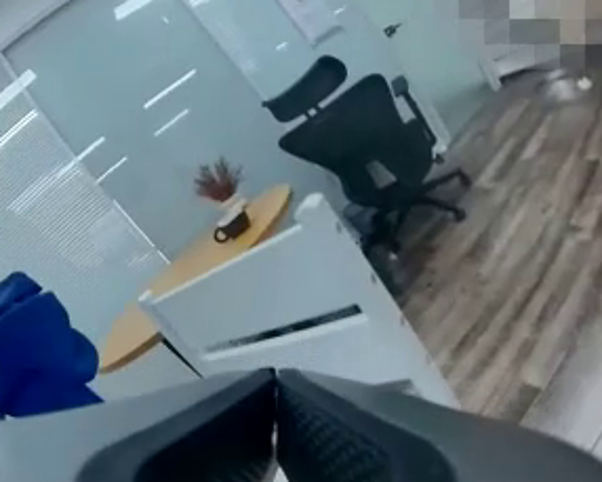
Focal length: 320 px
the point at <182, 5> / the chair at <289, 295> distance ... 206 cm
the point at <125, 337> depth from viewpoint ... 85 cm
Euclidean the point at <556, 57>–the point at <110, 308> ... 383 cm
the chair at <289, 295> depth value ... 34 cm
